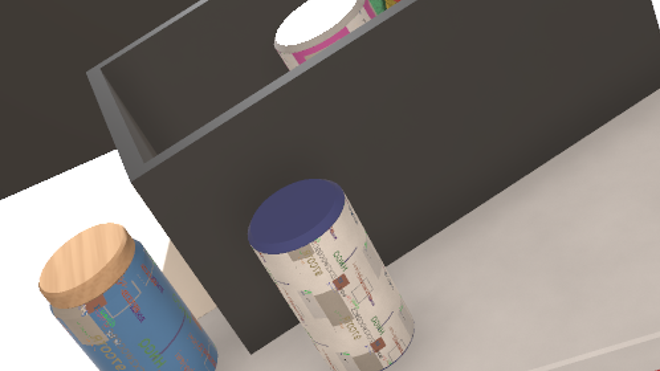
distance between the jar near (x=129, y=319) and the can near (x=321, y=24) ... 27.5cm
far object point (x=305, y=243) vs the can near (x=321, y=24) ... the can near (x=321, y=24)
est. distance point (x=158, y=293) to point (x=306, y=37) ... 23.2cm
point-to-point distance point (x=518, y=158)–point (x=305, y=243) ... 21.9cm
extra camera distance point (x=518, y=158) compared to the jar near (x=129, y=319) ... 8.5cm
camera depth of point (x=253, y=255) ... 57.9cm
